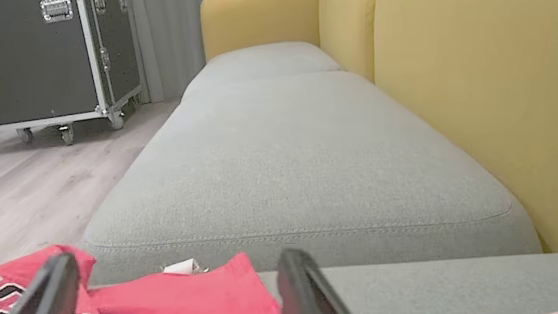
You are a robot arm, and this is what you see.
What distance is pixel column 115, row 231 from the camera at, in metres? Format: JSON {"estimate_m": 0.609}
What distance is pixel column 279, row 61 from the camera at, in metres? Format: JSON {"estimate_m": 1.993}
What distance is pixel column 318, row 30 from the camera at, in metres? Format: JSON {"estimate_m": 2.746}
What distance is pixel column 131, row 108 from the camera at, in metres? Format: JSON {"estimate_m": 3.340}
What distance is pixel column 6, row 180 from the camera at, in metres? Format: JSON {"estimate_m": 2.062}
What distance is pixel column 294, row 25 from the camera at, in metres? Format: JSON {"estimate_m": 2.734}
